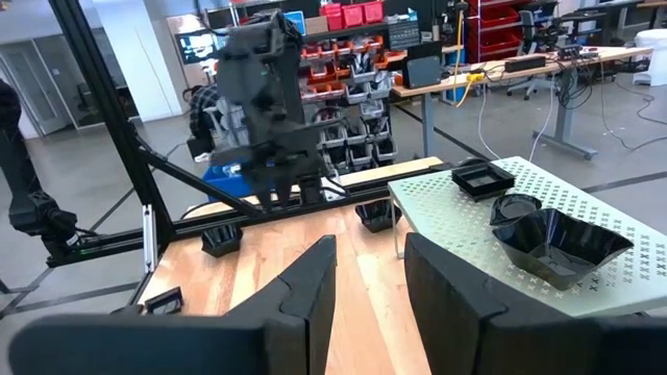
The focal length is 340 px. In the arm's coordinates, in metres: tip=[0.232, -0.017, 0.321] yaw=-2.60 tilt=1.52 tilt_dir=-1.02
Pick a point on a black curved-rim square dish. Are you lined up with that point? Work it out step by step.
Black curved-rim square dish: pixel (557, 246)
Where the gripper would land if lowered vertically: below the image
Gap right in the image ≈ 0.196 m
Gap up in the image ≈ 0.206 m
Image right, in the arm's axes = (cos(yaw), sin(yaw)) = (cos(-2.60), sin(-2.60)) = (-0.857, -0.516)
Image up, in the arm's axes = (-sin(yaw), cos(yaw)) = (0.516, -0.857)
Move = gap right × image right + gap up × image up = 0.196 × (-0.857, -0.516) + 0.206 × (0.516, -0.857) = (-0.062, -0.278) m
New position = tip + move = (0.232, -0.017) + (-0.062, -0.278) = (0.170, -0.295) m
Length of the move = √((-0.062)² + (-0.278)²) = 0.285 m
Lined up (within 0.02 m)? 0.285 ≥ 0.02, so no
